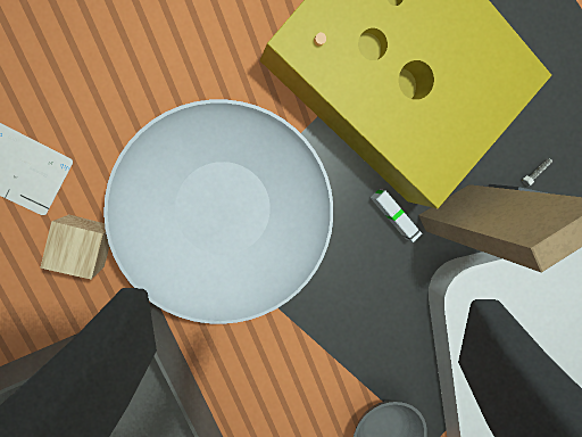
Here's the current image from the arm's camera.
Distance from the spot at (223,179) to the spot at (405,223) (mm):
174
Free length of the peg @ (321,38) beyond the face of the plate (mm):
6
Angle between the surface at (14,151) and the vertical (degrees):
90
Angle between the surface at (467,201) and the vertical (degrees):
0
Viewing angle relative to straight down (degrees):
13
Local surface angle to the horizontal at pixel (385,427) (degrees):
0
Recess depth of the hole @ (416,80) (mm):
31
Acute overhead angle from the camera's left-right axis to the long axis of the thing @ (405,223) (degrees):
48
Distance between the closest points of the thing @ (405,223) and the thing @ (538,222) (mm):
10
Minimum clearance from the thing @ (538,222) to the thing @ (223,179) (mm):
100
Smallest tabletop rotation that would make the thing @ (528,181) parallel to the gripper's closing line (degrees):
43
